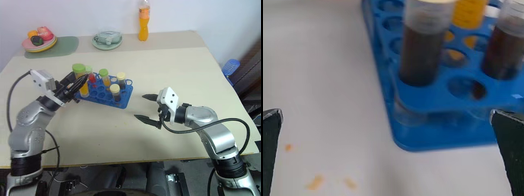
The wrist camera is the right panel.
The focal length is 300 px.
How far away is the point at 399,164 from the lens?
216 millimetres

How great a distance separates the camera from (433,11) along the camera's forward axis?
17.3 centimetres

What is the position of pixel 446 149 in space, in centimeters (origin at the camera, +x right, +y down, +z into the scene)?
(3.9, 3.9, 23.0)

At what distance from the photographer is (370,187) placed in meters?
0.200

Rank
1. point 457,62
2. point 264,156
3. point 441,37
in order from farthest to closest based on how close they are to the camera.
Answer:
point 457,62 > point 441,37 > point 264,156

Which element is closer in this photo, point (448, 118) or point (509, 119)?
point (509, 119)

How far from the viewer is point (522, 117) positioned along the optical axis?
0.092 meters

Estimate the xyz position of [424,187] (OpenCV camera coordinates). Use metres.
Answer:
(0.021, 0.060, 0.203)

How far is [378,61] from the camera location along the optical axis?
28.9cm

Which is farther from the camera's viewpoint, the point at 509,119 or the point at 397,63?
the point at 397,63

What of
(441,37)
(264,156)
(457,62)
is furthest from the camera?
(457,62)

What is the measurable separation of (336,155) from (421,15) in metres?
0.114

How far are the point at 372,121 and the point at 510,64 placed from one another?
0.109 m

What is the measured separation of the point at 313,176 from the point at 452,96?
0.109m

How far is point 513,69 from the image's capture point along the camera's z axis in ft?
0.703

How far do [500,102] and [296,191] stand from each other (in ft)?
0.477

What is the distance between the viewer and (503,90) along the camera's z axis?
21.2 centimetres

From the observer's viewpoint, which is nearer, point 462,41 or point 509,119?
point 509,119

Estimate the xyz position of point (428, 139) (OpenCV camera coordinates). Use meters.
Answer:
(0.025, 0.030, 0.224)

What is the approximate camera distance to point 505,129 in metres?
0.097

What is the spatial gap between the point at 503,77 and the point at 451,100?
45 mm

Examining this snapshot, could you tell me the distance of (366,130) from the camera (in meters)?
0.237

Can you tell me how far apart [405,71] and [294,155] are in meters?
0.100
